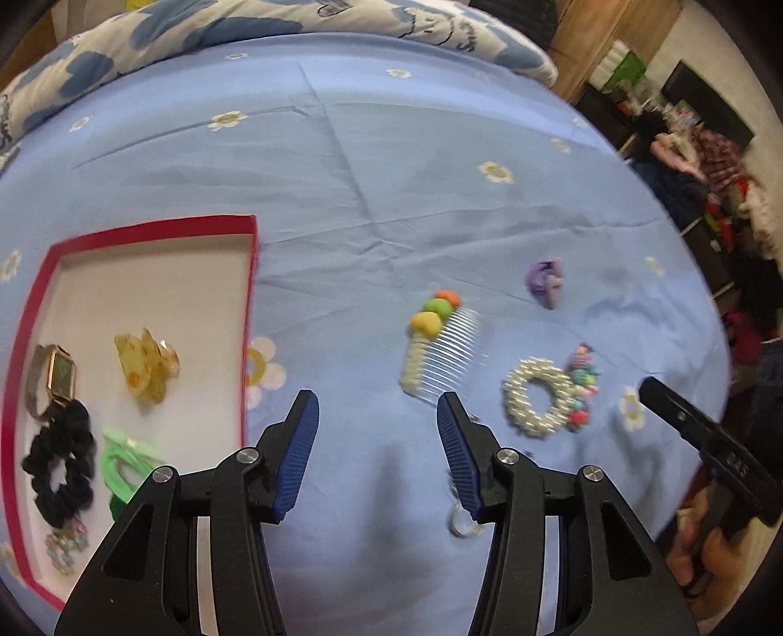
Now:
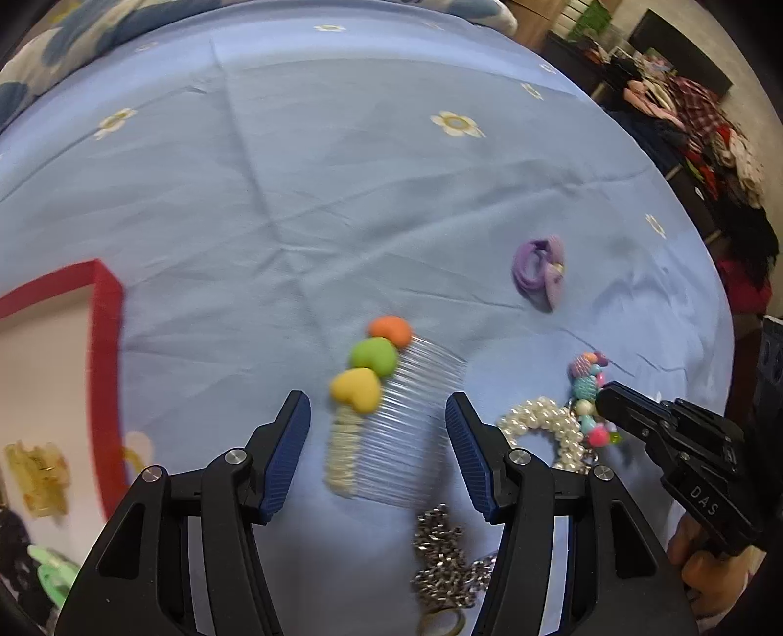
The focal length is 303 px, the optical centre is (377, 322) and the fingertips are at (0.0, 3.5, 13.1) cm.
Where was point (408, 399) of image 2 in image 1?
[456, 337]
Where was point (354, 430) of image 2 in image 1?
[423, 346]
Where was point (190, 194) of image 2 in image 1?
[309, 192]
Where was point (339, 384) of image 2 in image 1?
[417, 318]
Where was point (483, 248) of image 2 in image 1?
[507, 262]
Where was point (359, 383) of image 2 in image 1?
[430, 319]
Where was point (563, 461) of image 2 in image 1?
[557, 406]
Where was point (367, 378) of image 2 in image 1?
[434, 317]
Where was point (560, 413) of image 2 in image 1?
[556, 369]
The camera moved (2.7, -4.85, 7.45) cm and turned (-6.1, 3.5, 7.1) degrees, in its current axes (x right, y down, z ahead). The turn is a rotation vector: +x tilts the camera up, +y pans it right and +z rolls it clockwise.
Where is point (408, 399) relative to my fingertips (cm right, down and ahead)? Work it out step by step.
Match in image 1: (456, 337)
Lens distortion: small
Corrected for the turn = (456, 337) rotated by (6.1, -3.5, -7.1) degrees = (436, 296)
Parallax in y = 296 − 399 = -103 px
Pixels from centre = 296 − 322 = -26 px
Depth = (focal length × move down − pixels from centre × move ahead) ÷ parallax = (303 × (-4.85) − (-26) × 7.45) ÷ (-103) = (-1469.55 − (-193.7)) ÷ (-103) = -1275.85 ÷ (-103) = 12.4 cm
Right of the camera ≈ 1.3 cm
Down from the camera ≈ 3.3 cm
Offset = (right, down, depth) − fingertips = (1.3, 3.3, 12.4) − (0.0, 3.5, 13.1) = (1.3, -0.2, -0.7) cm
Would the fingertips close on that exact spot? yes
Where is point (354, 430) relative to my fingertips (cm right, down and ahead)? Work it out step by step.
Match in image 1: (423, 346)
Lens distortion: small
Corrected for the turn = (423, 346) rotated by (6.1, -3.5, -7.1) degrees = (405, 309)
Parallax in y = 309 − 430 = -121 px
Pixels from centre = 309 − 322 = -13 px
Depth = (focal length × move down − pixels from centre × move ahead) ÷ parallax = (303 × (-4.85) − (-13) × 7.45) ÷ (-121) = (-1469.55 − (-96.85)) ÷ (-121) = -1372.7 ÷ (-121) = 11.3 cm
Right of the camera ≈ -0.9 cm
Down from the camera ≈ 4.3 cm
Offset = (right, down, depth) − fingertips = (-0.9, 4.3, 11.3) − (0.0, 3.5, 13.1) = (-0.9, 0.8, -1.8) cm
Would the fingertips close on that exact spot? yes
